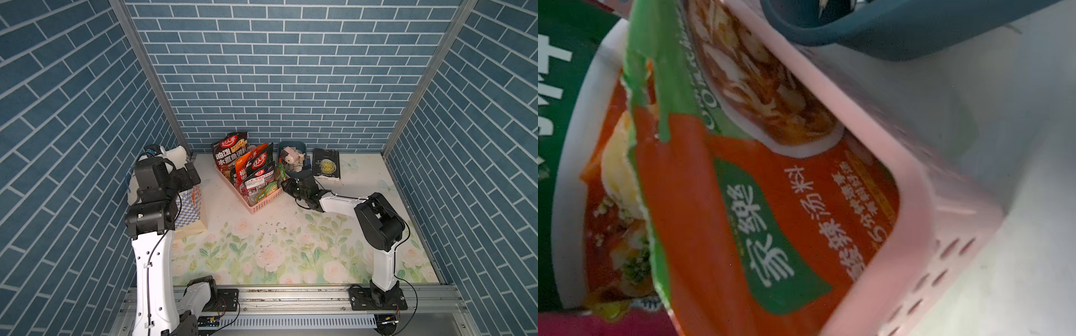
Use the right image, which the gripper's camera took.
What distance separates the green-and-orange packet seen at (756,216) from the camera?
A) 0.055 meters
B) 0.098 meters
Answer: B
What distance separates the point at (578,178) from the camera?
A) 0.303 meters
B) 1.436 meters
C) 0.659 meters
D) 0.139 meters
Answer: D
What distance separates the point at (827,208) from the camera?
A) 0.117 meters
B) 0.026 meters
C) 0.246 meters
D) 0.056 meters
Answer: A
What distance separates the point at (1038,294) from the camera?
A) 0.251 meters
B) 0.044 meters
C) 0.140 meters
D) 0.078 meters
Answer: C
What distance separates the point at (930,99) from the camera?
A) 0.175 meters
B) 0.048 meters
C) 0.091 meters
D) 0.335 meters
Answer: A
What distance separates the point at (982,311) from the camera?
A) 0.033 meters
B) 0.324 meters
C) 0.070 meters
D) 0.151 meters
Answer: D
